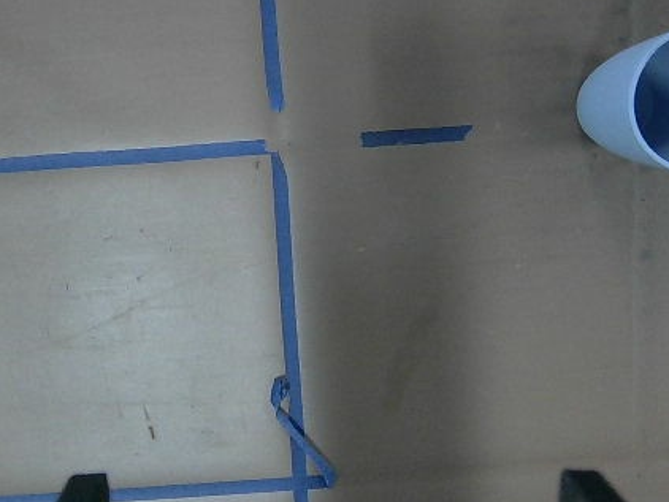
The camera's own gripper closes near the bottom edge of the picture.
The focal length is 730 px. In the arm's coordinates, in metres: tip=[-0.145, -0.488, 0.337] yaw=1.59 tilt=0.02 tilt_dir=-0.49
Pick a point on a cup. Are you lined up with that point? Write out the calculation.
Cup: pixel (617, 114)
Going straight down, the gripper lands at: (304, 241)
Error right in the image ~ 0.171 m
Error up in the image ~ 0.082 m
Image right, in the arm's axes = (cos(yaw), sin(yaw)) = (cos(1.59), sin(1.59)) = (-0.019, 1.000)
Image up, in the arm's axes = (-sin(yaw), cos(yaw)) = (-1.000, -0.019)
Move = error right * image right + error up * image up = 0.171 * (-0.019, 1.000) + 0.082 * (-1.000, -0.019) = (-0.085, 0.169) m
Goal = tip + move = (-0.145, -0.488) + (-0.085, 0.169) = (-0.230, -0.319) m
Length of the move = sqrt((-0.085)**2 + 0.169**2) = 0.189 m
Lined up (within 0.02 m)? 0.189 >= 0.02, so no
